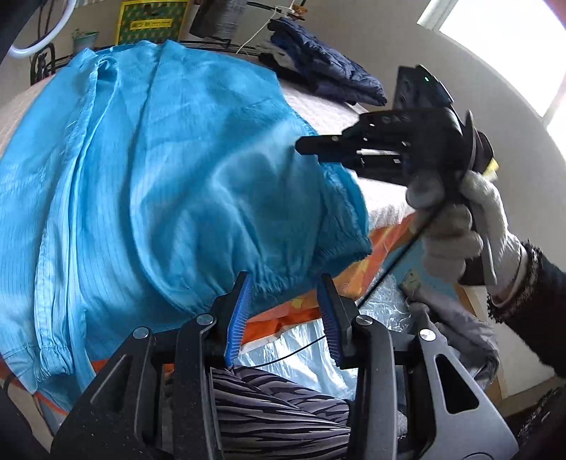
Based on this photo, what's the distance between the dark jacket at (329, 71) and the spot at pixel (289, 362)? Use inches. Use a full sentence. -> A string stretched from the dark jacket at (329, 71) to the spot at pixel (289, 362) would measure 24.5 inches.
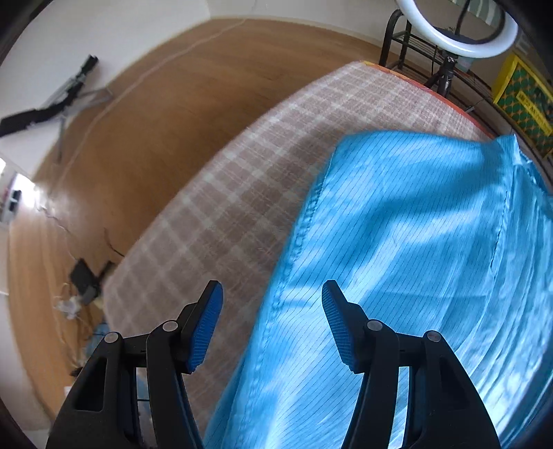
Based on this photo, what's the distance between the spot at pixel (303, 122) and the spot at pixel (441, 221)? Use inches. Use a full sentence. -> A string stretched from the spot at pixel (303, 122) to the spot at pixel (441, 221) would measure 8.0 inches.
